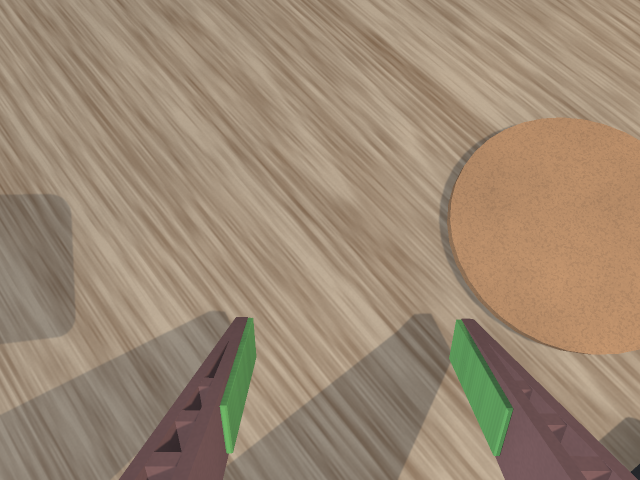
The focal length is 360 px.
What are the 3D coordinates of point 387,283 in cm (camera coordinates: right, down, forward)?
(2.4, 1.5, 12.9)

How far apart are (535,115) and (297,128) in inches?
3.71

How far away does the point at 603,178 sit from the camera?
13.0 cm

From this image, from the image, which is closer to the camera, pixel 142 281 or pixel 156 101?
pixel 142 281

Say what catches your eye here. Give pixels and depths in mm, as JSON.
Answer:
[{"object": "coaster", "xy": [554, 233], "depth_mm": 126}]

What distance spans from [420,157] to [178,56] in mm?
115

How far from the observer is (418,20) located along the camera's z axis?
0.521 ft

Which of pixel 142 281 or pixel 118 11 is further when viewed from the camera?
pixel 118 11

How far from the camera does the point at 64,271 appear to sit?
0.450 feet

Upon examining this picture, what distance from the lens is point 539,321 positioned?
119 mm

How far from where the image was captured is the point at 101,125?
15.4cm

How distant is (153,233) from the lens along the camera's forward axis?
5.48 inches

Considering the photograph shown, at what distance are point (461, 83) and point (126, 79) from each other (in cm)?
14.3

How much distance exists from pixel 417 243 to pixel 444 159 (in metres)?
0.04

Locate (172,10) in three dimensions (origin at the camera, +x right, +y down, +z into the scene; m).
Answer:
(-0.068, -0.106, 0.168)

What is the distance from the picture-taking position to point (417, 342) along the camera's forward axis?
0.12 m

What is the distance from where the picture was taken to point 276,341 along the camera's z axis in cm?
12.6

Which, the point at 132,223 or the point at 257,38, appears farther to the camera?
the point at 257,38
